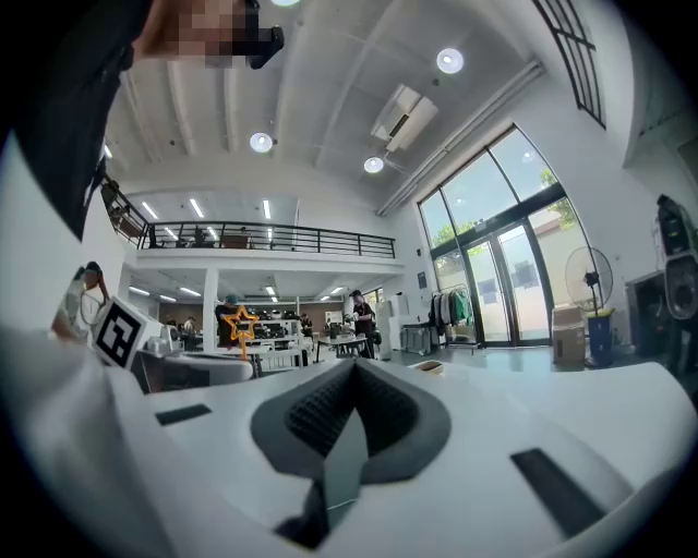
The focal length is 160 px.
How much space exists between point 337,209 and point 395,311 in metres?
3.997

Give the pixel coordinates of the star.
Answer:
(241, 324)

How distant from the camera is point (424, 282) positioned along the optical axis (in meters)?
4.562

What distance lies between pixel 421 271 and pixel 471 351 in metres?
2.530

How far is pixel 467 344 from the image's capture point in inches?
138.68

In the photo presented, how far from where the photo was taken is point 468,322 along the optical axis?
331.1cm

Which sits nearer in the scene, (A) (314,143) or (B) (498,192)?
(B) (498,192)

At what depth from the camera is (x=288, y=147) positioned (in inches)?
172.17

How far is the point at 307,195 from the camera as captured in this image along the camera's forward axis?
5.215 metres

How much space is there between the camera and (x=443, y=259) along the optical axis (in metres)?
4.331

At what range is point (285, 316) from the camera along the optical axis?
12.723 feet

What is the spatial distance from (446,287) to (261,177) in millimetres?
6749

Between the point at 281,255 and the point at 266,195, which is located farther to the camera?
the point at 266,195

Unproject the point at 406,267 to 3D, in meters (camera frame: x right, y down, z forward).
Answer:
(1.732, -0.296, 5.300)

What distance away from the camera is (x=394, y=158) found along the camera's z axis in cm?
460.8

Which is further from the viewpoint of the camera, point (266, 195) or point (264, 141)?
point (266, 195)

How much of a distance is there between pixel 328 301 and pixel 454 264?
5.612 m

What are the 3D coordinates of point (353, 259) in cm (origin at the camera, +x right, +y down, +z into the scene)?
(0.2, -46.3, 456.4)
